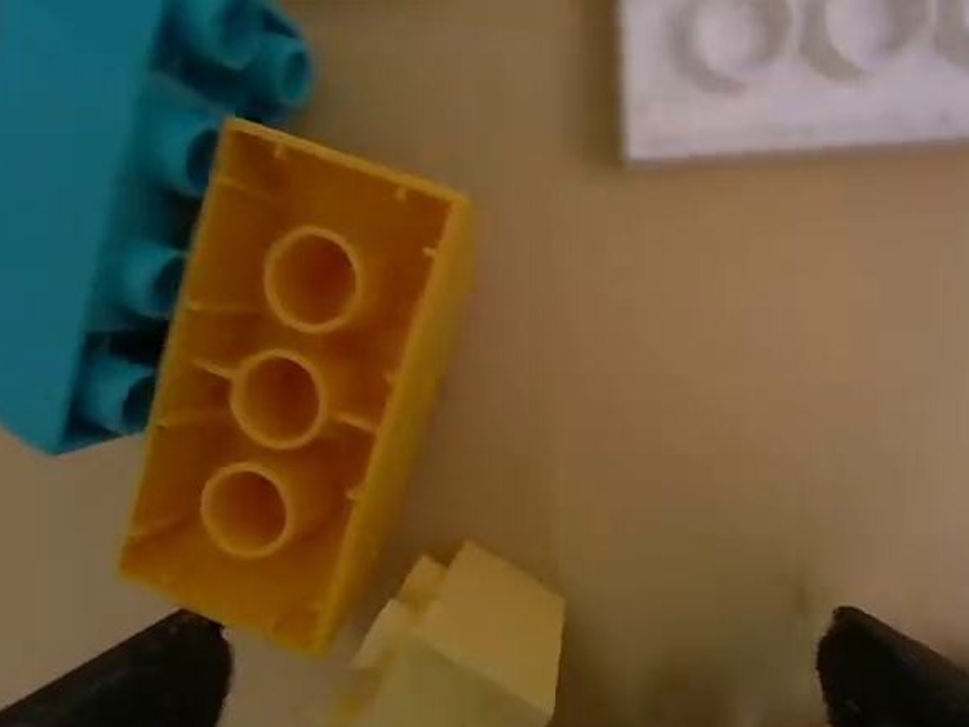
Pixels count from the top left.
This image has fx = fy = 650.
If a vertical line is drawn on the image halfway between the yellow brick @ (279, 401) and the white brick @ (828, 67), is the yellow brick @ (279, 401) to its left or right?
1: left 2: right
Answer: 1
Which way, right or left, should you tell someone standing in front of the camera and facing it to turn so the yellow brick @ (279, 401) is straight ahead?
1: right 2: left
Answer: 1
